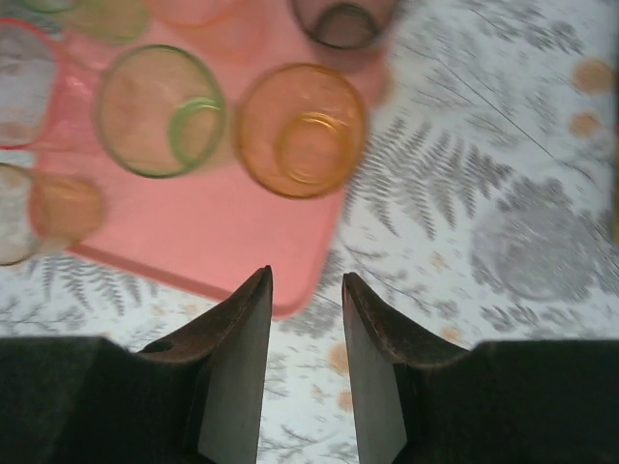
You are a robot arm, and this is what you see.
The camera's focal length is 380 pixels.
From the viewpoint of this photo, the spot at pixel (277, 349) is 341 mm away.
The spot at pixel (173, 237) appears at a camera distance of 337 mm.
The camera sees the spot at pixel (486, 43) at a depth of 309 mm.
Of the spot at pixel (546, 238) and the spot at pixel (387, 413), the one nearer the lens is the spot at pixel (387, 413).
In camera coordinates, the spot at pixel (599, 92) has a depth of 305 mm.
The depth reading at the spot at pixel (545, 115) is 310 mm.
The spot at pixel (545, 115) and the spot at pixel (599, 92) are 44 mm apart.
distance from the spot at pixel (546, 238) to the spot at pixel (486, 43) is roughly 168 mm
